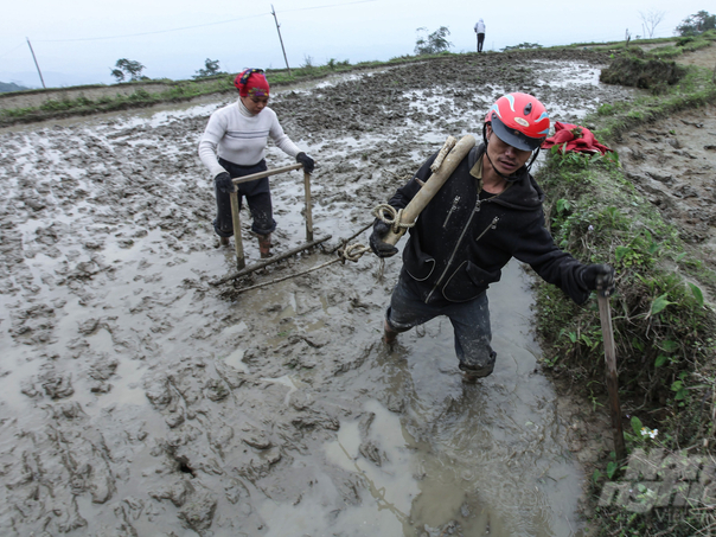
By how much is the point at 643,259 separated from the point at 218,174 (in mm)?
3398

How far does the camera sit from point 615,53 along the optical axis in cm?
1818

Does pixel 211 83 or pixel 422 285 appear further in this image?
pixel 211 83

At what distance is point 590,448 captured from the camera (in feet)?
8.51

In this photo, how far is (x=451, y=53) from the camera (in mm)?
21239

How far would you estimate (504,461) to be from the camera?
8.32ft

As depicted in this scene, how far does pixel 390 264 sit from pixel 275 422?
2265 millimetres

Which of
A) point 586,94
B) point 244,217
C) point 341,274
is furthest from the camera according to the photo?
point 586,94

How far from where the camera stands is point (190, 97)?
12647 mm

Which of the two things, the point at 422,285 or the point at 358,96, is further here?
the point at 358,96

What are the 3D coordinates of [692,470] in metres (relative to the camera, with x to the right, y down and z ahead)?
(1.53, 0.92, 1.87)

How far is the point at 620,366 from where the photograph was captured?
9.13ft

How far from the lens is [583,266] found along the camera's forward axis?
6.62 ft

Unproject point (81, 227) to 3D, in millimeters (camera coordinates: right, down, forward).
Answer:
(-3425, -515, 5332)

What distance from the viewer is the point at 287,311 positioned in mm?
3943

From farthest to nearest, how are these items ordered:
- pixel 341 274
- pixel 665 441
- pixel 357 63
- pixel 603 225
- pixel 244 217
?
pixel 357 63
pixel 244 217
pixel 341 274
pixel 603 225
pixel 665 441

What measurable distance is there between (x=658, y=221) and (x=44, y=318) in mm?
5548

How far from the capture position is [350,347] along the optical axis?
137 inches

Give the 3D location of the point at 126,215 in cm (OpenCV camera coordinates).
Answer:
(-304, -70, 563)

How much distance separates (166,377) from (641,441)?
3.11 meters

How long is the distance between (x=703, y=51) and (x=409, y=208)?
23.0 meters

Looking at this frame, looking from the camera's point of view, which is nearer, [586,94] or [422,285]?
[422,285]

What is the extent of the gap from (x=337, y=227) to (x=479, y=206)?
329 centimetres
